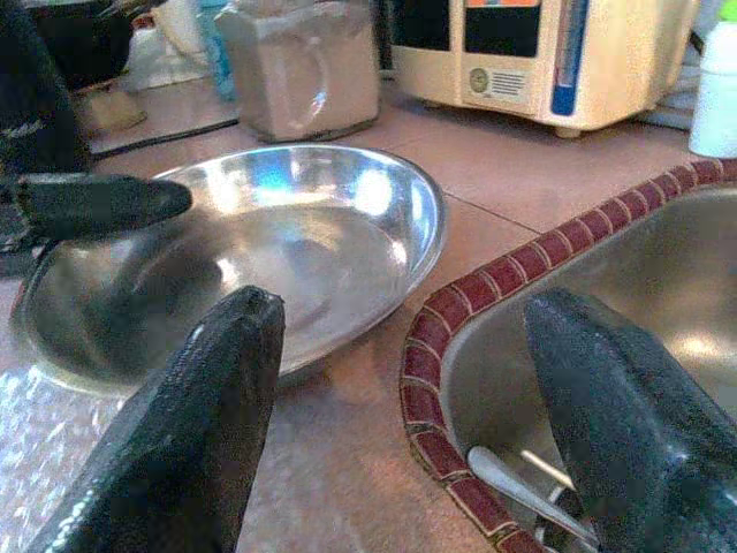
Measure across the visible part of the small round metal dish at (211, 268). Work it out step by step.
Physical span ≈ 16.5 cm
Opposite edges: (27, 290), (442, 241)
Span in pixels = √((442 - 27)² + (290 - 241)²) = 418 px
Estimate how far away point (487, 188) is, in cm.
30.4
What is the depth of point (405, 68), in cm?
43.3
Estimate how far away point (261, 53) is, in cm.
35.9
